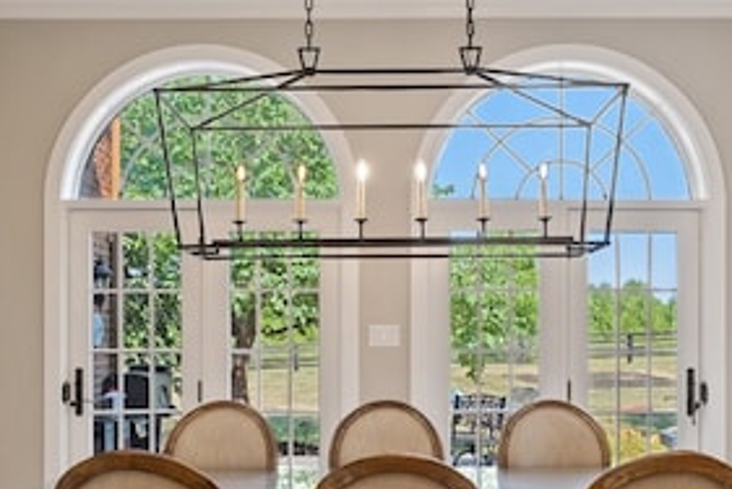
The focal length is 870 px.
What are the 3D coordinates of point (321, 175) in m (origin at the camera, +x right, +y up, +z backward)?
(-0.23, 0.35, -4.70)

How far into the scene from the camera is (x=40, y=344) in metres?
4.47

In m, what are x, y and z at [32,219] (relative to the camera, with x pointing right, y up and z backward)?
(-1.72, 0.11, -4.55)

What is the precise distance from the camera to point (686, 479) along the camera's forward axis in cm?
199

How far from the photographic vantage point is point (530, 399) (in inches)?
176

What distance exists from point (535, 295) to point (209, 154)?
1.90 meters

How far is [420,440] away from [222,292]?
167 centimetres

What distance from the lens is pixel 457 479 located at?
1.96 meters

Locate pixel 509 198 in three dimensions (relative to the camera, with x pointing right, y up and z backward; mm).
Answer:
(750, 224, -4553)

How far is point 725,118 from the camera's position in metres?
4.54

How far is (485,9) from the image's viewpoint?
4542mm

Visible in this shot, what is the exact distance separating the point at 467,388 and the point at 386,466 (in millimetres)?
2550

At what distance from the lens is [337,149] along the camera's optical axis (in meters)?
4.55

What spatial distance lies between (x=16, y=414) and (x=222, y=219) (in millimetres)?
1462

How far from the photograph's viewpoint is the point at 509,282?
4509 millimetres

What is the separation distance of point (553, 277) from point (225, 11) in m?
2.17

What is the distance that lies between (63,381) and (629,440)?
2.97 metres

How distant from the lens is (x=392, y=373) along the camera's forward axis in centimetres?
443
